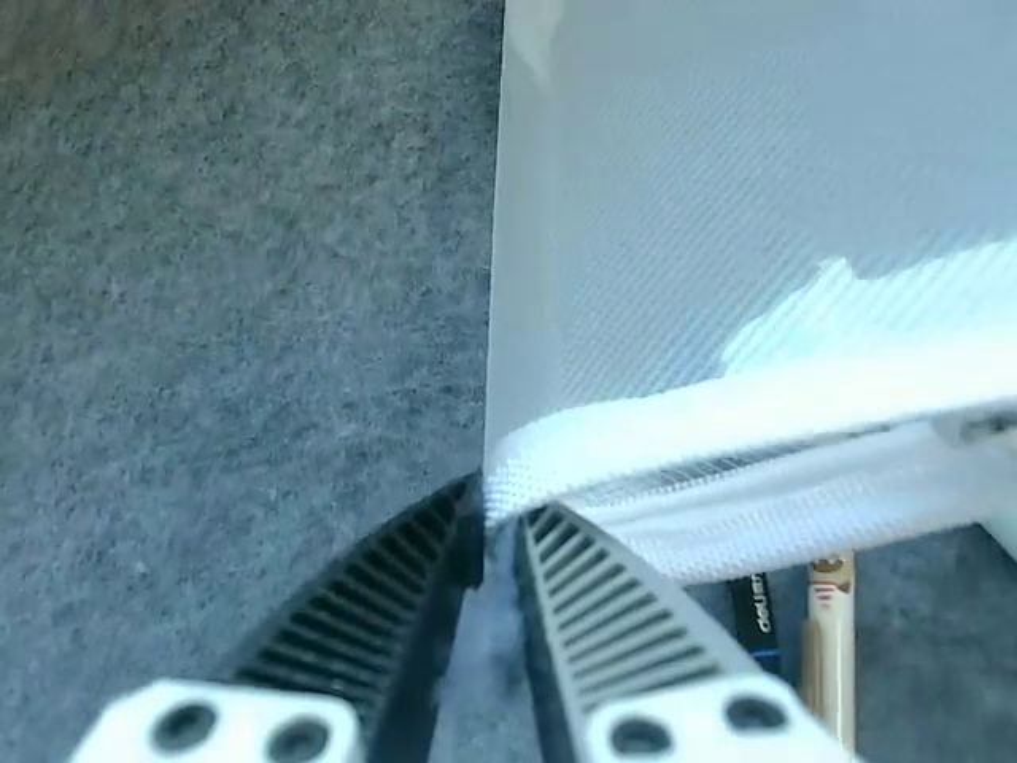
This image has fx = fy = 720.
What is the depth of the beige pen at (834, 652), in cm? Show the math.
True size ≈ 1.2 cm
Edges: (803, 652), (854, 652)
Apparent size = 854 − 803 = 51 px
Distance = focal length × true size ÷ apparent size = 720 × 1.2 ÷ 51 = 16.9 cm
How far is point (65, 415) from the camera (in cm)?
27.8
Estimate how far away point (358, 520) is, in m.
0.230
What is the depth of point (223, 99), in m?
0.288
